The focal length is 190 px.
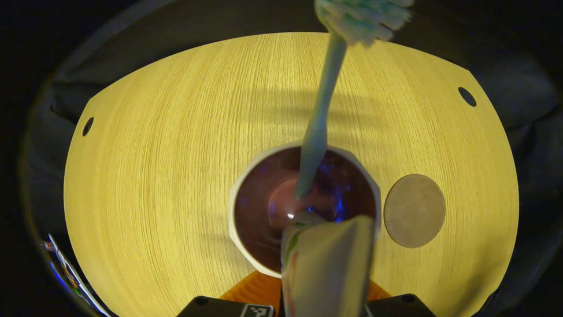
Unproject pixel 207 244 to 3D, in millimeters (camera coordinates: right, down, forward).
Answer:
(-104, 124, 204)

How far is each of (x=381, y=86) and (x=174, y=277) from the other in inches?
19.16

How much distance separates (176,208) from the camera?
220 mm

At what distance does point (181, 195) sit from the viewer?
224 millimetres

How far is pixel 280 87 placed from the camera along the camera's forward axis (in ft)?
0.833

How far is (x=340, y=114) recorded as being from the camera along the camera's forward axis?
239 mm

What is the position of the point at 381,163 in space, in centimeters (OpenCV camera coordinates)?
(13.3, 0.6, 21.8)

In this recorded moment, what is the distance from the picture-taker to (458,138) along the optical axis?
0.223 metres

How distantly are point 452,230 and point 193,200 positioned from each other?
415 millimetres

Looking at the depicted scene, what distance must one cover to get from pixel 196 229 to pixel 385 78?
0.395m

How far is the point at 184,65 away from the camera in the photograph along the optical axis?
284 millimetres

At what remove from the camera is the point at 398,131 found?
23.0 cm

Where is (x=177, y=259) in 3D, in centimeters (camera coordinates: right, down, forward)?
(-16.5, 16.0, 20.1)

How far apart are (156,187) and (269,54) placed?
0.991 ft

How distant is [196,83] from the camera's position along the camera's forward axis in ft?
0.887

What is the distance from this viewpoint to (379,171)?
0.216 m

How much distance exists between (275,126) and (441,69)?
0.449 m

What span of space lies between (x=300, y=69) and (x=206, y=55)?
194mm
